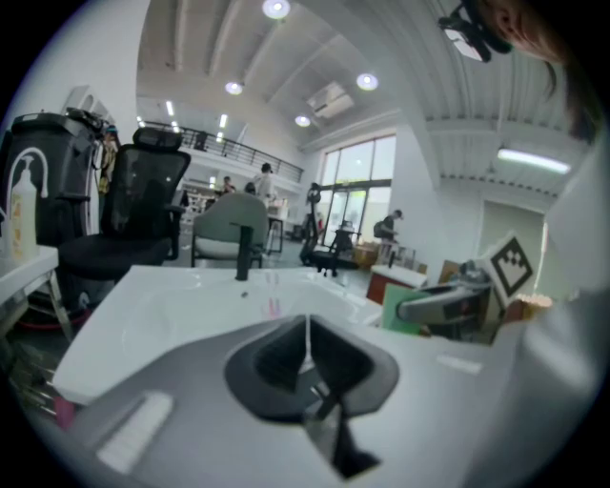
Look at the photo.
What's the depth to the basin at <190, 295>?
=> 27.4 cm.
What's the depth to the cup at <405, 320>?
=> 14.3 cm.
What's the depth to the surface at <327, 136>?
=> 496.7 cm.
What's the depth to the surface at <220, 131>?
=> 428.1 cm.
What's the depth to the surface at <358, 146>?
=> 481.1 cm.
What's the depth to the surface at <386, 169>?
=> 399.1 cm.
